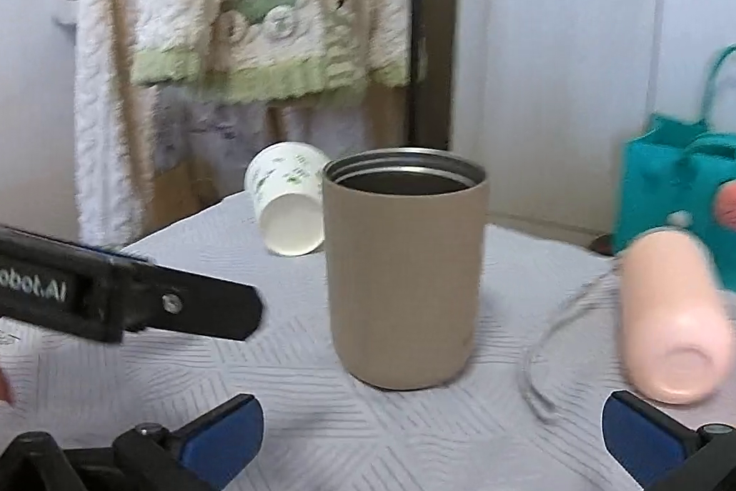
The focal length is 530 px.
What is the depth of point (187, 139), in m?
1.395
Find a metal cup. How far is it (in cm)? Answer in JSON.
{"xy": [405, 213], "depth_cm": 20.9}
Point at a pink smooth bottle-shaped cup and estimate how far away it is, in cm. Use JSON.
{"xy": [679, 345], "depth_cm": 23.2}
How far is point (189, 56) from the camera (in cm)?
58.2
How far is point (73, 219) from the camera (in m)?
1.265
